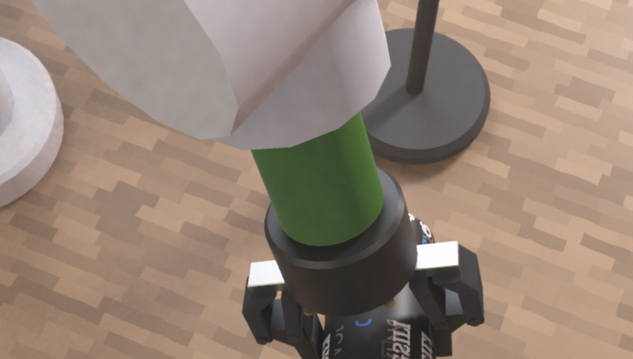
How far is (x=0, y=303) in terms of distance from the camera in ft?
2.288

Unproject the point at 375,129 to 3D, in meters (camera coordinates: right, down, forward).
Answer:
(0.041, -0.035, 0.742)

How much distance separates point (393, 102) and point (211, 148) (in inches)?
5.22

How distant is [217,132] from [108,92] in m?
0.467

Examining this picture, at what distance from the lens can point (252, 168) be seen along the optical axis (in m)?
0.746

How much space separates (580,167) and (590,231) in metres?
0.049

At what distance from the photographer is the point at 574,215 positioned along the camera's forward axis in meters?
0.734

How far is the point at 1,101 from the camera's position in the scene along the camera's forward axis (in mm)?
698

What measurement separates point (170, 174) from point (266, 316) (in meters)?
0.285

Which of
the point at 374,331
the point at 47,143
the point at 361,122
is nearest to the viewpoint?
the point at 361,122

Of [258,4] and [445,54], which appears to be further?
[445,54]

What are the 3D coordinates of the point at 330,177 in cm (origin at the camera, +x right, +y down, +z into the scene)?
(0.5, -0.1, 39.1)

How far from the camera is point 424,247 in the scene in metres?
0.453

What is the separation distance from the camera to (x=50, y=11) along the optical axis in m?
0.345

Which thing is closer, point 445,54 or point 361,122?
point 361,122

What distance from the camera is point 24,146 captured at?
712 millimetres

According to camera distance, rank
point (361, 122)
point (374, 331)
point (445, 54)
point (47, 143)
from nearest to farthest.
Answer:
point (361, 122) < point (374, 331) < point (47, 143) < point (445, 54)

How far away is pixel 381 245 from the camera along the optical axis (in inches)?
16.34

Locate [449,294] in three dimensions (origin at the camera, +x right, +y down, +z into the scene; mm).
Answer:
(59, 51, 471)

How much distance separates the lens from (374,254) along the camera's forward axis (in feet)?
1.361

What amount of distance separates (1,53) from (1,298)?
17.3 centimetres

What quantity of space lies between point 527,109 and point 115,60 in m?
0.486

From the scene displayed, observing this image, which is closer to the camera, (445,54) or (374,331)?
(374,331)
